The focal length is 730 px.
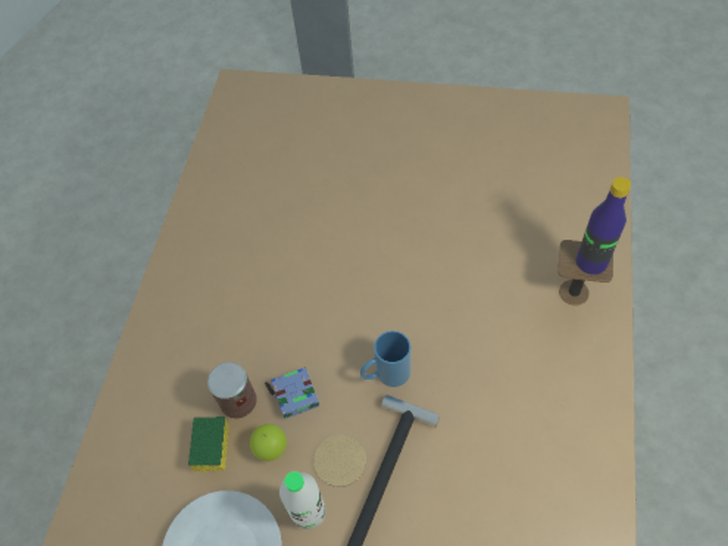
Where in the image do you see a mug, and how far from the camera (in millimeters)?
(390,351), 1444 millimeters

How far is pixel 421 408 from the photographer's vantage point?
1.379m

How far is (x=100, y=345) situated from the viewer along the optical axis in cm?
260.3

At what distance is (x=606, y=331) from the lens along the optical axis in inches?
57.94

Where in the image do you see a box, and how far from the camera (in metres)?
(294, 393), 1.406 metres

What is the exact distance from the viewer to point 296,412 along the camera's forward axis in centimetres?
140.2

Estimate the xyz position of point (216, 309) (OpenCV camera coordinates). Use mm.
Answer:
(-315, 80, 1550)

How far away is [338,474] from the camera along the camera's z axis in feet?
4.392

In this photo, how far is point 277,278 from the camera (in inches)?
62.35

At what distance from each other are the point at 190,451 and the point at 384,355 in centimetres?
41.6

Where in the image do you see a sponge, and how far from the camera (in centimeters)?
[209, 443], 134.6 centimeters

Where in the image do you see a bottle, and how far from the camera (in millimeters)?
(603, 230), 1284 millimeters

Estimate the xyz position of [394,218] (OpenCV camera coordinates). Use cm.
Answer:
(6.9, -12.1, 165.3)

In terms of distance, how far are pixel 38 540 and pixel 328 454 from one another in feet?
4.557

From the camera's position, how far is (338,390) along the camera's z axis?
1.434 m

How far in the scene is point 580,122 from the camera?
1.774 metres
